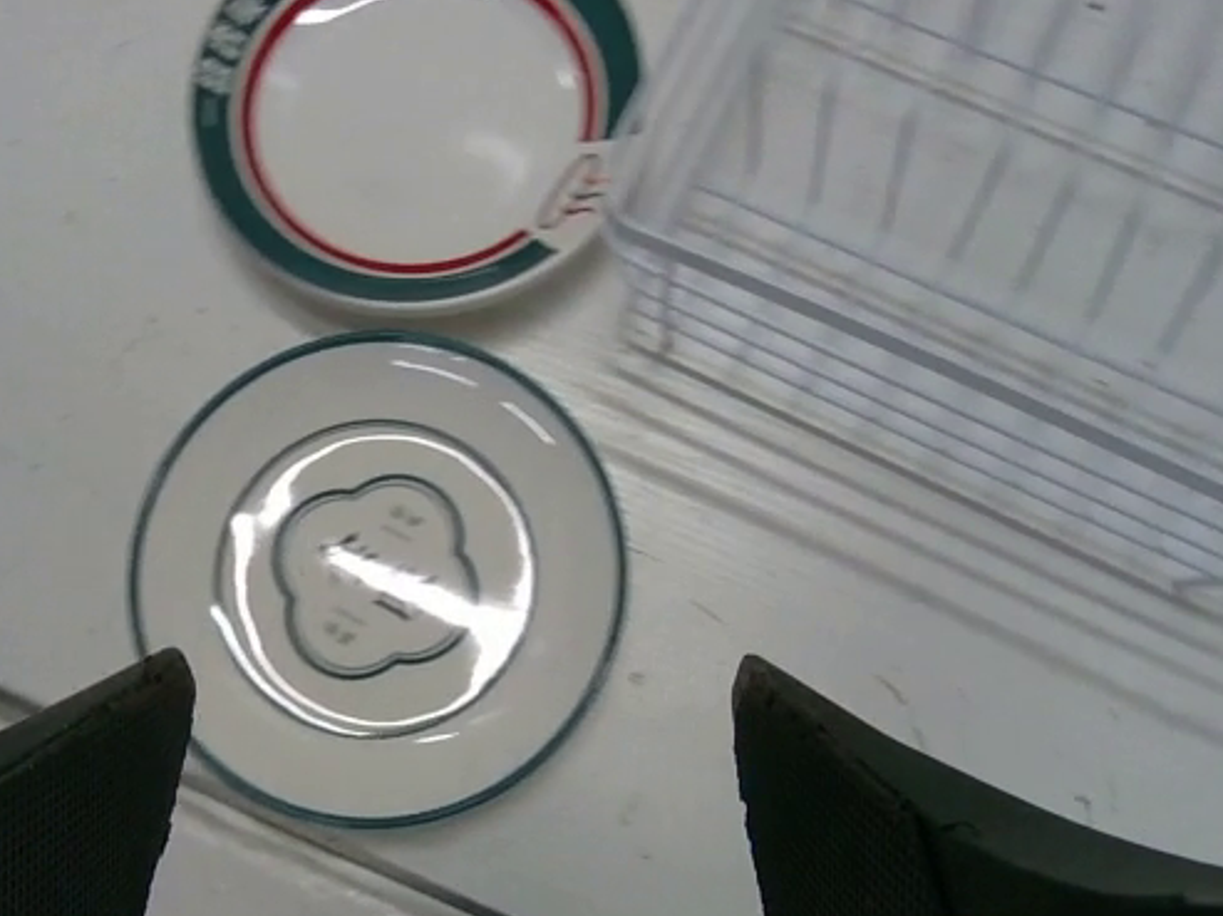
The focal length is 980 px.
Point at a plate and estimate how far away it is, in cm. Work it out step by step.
Location: (380, 549)
Edges: (259, 368), (505, 788)
Size in pixels = sqrt((505 - 259)^2 + (788 - 368)^2) = 487 px
Real size ≈ 20.8 cm
Depth = focal length * real size / size in pixels = 980 * 20.8 / 487 = 41.9 cm
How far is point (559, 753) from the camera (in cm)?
39.2
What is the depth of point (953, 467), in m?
0.403
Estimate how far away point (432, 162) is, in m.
0.436
